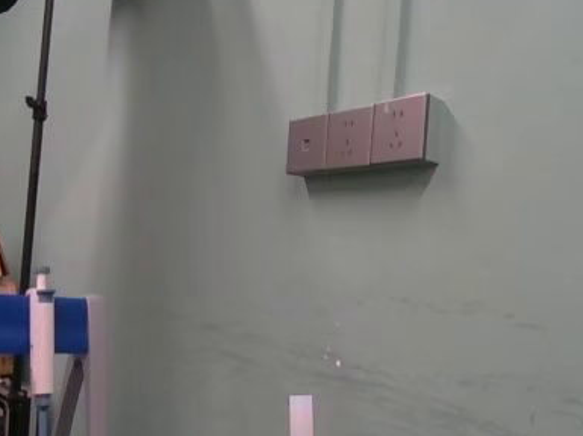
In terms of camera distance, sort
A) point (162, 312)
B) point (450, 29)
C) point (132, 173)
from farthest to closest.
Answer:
1. point (132, 173)
2. point (162, 312)
3. point (450, 29)

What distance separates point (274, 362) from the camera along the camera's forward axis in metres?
0.99

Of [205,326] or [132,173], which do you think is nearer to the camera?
[205,326]

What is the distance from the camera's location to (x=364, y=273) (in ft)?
2.88

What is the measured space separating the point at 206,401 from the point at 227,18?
74.5cm

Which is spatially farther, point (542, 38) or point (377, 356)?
point (377, 356)

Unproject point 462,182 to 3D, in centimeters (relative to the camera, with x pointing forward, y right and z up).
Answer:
(77.7, 21.7, 4.4)

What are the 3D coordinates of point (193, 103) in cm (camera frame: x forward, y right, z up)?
(126.1, -20.5, 23.5)

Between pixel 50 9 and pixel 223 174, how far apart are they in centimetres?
47.8

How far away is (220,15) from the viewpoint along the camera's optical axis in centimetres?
122.0

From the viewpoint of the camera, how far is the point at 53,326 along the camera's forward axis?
0.66 m

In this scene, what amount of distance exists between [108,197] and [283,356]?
2.469ft

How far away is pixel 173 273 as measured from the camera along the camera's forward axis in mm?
1254

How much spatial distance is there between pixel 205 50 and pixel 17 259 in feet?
3.90

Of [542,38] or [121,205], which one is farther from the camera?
[121,205]

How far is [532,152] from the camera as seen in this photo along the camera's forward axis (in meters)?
0.71

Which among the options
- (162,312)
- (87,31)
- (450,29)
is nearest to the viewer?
(450,29)

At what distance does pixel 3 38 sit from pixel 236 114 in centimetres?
158.3

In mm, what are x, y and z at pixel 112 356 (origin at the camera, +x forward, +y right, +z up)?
(1425, -440, -341)

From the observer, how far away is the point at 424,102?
2.630 feet

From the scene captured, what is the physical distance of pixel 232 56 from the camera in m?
1.18

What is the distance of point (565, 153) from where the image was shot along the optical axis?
0.69 m

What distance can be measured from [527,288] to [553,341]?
6.7 cm
